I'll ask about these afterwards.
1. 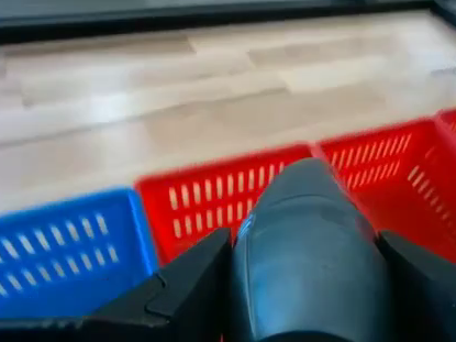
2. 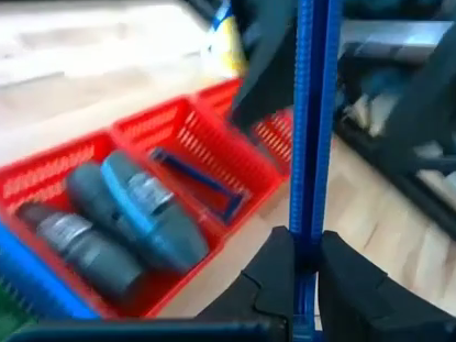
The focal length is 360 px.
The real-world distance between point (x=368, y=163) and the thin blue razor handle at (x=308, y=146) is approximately 57.1 centimetres.
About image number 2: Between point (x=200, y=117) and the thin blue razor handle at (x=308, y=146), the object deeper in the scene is point (x=200, y=117).
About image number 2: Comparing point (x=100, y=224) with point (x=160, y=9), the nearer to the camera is point (x=100, y=224).
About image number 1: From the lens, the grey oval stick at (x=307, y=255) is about 7.6 centimetres away.
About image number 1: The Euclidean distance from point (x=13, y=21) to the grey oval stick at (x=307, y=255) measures 40.1 centimetres.
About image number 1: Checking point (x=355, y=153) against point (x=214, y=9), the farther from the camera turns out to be point (x=214, y=9).
